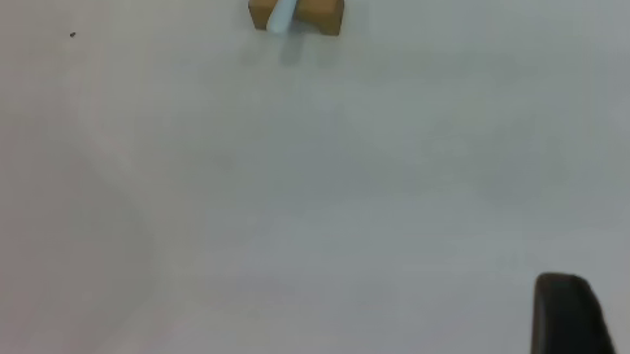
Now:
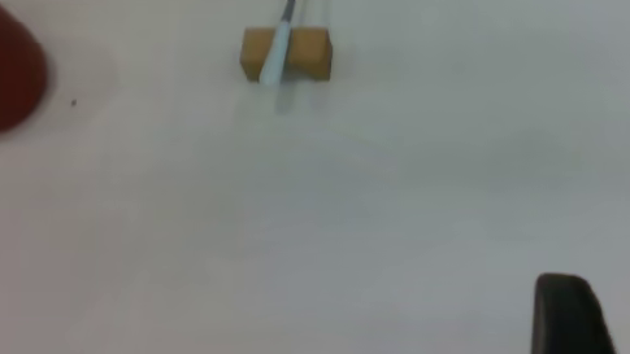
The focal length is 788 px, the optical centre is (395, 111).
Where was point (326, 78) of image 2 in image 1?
[336, 33]
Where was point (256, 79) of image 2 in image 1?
[263, 25]
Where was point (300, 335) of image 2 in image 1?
[287, 290]
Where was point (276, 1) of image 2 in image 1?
out of view
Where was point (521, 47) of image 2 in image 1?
[539, 19]
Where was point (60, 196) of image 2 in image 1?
[50, 128]
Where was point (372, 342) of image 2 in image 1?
[360, 305]
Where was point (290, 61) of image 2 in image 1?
[300, 11]
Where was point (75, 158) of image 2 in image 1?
[69, 91]
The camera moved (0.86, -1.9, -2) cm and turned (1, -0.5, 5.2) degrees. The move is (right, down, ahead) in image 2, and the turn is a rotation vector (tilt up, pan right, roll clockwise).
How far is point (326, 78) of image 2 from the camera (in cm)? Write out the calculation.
Same point in image 1: (336, 33)
Lens distortion: small
With the camera's turn undone = (336, 33) rotated by (-1, 0.5, -5.2) degrees = (337, 52)
Shift in y = 52 - 78 = -26 px
Pixels from centre = 52 - 111 = -59 px
Depth = (focal length × move down - pixels from centre × move ahead) / shift = (788 × (-1.9) - (-59) × (-2)) / (-26) = (-1497.2 - 118) / (-26) = -1615.2 / (-26) = 62.1 cm
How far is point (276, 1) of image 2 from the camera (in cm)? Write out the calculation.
Same point in image 1: out of view, so can't triangulate
Depth ≈ 65.7 cm
